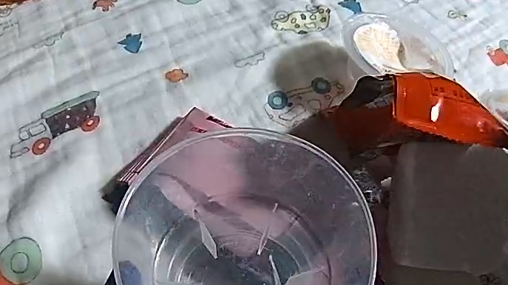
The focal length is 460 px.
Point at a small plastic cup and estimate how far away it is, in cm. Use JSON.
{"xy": [244, 255], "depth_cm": 13.3}
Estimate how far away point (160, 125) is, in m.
0.24
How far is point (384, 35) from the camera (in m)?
0.27
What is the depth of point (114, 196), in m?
0.22
